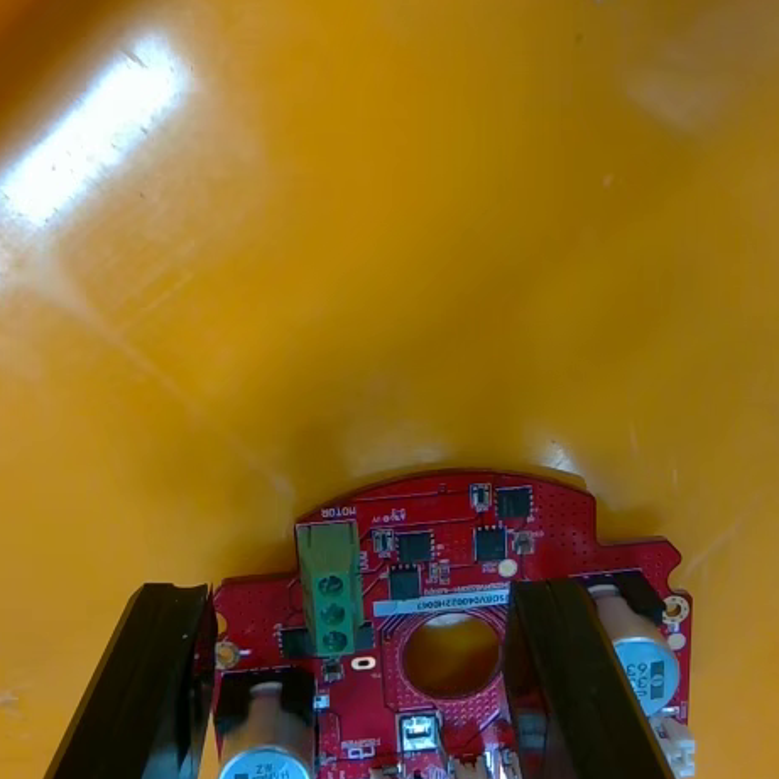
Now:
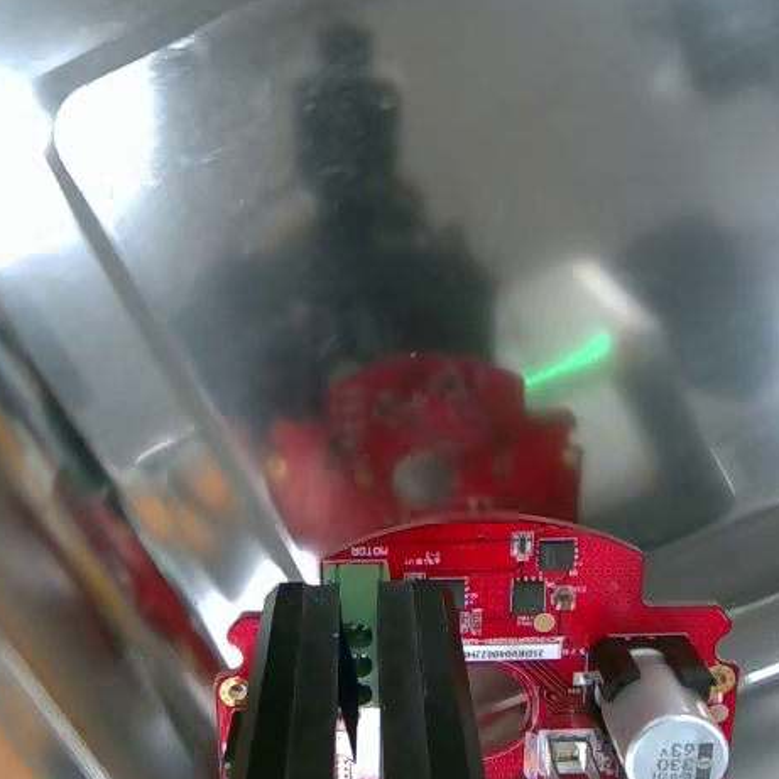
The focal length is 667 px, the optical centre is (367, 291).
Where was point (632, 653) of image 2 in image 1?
moved
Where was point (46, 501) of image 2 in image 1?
out of view
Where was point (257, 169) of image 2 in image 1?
out of view
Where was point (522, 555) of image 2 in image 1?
moved
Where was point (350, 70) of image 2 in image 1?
out of view
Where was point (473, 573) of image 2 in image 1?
moved
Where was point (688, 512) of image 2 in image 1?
out of view
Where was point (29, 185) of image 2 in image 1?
out of view
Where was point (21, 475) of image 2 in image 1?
out of view
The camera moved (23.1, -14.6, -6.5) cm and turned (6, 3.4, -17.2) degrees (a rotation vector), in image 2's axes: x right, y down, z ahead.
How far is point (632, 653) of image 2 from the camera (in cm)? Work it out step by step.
In image 1: it moved, so can't triangulate
Estimated depth ≈ 11.7 cm
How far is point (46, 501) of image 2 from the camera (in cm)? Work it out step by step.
In image 1: out of view, so can't triangulate
Estimated depth ≈ 14.2 cm
